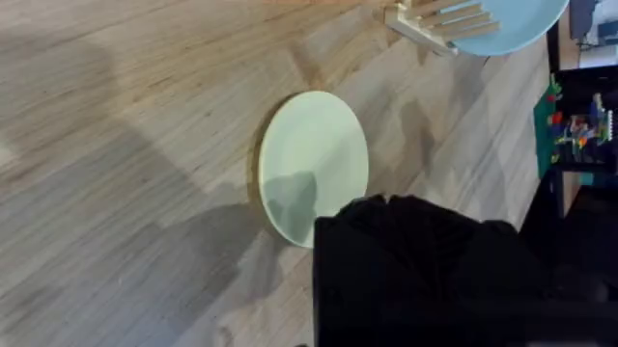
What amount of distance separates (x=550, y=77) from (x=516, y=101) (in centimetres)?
24.3

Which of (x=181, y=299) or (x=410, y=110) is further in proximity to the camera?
(x=410, y=110)

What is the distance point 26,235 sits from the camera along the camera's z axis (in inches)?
5.83

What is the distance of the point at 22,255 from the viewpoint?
0.147 meters

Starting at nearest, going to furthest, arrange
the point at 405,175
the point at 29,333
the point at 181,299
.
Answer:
the point at 29,333 → the point at 181,299 → the point at 405,175

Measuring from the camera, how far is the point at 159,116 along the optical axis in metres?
0.185

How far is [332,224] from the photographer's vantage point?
0.164 metres

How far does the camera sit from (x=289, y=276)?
25.4cm

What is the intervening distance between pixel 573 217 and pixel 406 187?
6.581ft

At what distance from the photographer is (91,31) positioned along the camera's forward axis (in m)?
0.161

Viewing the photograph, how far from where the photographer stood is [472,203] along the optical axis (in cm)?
49.4

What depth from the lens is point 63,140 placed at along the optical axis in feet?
0.511

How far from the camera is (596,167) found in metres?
1.418

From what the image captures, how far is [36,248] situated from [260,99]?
0.142 metres

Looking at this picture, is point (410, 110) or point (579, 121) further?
point (579, 121)

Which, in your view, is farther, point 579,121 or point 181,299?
point 579,121

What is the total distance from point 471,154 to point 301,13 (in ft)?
1.106

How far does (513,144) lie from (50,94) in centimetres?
65.5

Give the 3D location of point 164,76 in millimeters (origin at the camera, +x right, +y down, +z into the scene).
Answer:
(-75, -53, 185)

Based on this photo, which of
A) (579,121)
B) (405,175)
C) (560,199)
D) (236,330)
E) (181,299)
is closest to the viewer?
(181,299)

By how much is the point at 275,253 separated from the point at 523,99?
61.0 centimetres

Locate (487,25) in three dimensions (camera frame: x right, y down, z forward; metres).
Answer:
(0.168, -0.141, 0.326)

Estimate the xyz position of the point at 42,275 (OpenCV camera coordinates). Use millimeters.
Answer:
(-115, 43, 152)
